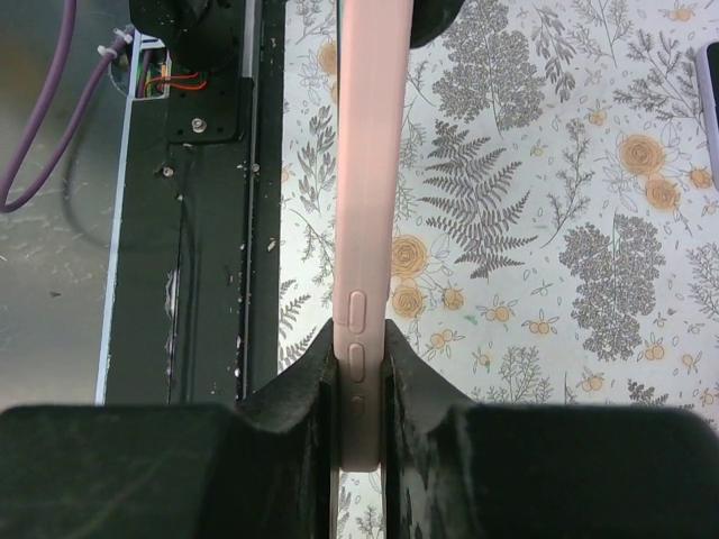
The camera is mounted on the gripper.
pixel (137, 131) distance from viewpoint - 434 millimeters
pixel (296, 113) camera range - 430 millimeters
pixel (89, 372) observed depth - 391 millimeters
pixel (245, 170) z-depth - 422 millimeters
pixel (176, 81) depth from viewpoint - 435 millimeters
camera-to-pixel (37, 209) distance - 425 millimeters
